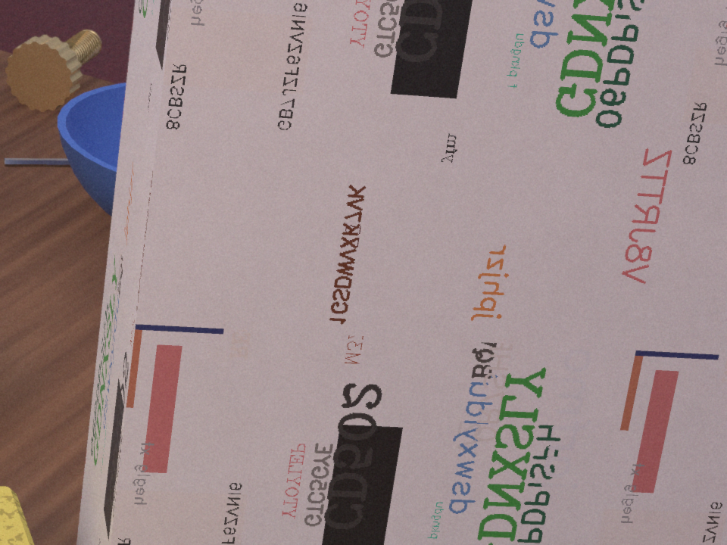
How far from the bolt at (50, 69) is pixel (302, 375)? Answer in a sentence.

From pixel (302, 375) to the bolt at (50, 69) it is 16.7 inches.

Distance of the bolt at (50, 69) from the lens? Answer in a sentence.

The z-distance from the camera to the bolt at (50, 69) is 40.5 inches.

i need the depth for pixel (90, 489)
Answer in a sentence.

Pixel (90, 489) sits 27.3 inches from the camera.

What distance separates pixel (394, 292) from the camera? Answer in a sentence.

Pixel (394, 292) is at a depth of 24.6 inches.

Work out whether pixel (453, 474) or pixel (85, 397) is the more distant one. Answer in a sentence.

Of the two, pixel (453, 474) and pixel (85, 397), the farther is pixel (85, 397).

What's nearer the camera in this picture, pixel (302, 375) or pixel (87, 374)? Answer in a sentence.

Checking pixel (302, 375) against pixel (87, 374), the one with less depth is pixel (302, 375).

